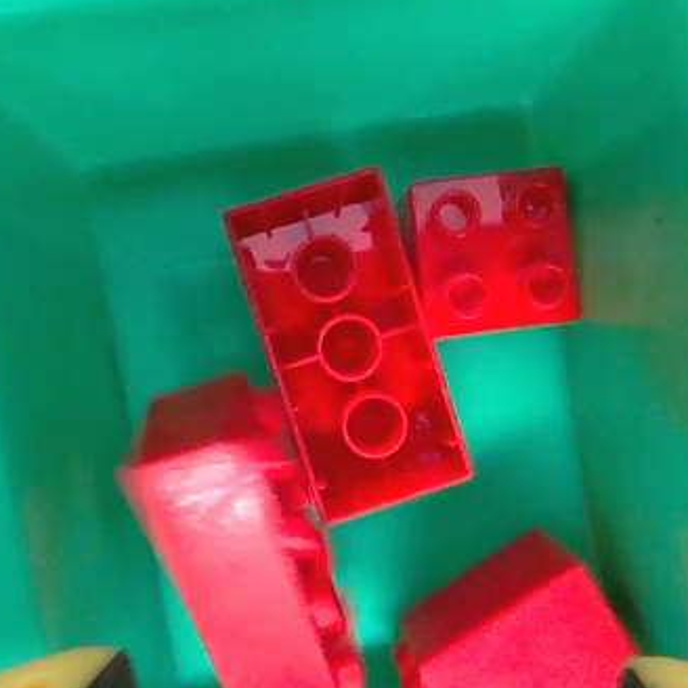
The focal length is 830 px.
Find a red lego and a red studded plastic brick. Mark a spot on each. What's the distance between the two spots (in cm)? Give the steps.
Red lego: at (514, 653), depth ≈ 16.0 cm
Red studded plastic brick: at (319, 250), depth ≈ 16.0 cm
Gap in the image plane ≈ 8.7 cm
Depth gap = 16.0 − 16.0 = 0.0 cm
Straight-line distance = √(gap in the image plane² + depth gap²) = √(8.7² + 0.0²) = 8.7 cm
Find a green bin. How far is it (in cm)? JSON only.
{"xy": [68, 101], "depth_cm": 13.5}
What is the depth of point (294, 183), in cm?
18.0
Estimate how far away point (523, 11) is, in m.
0.128
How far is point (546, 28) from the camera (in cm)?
13.7
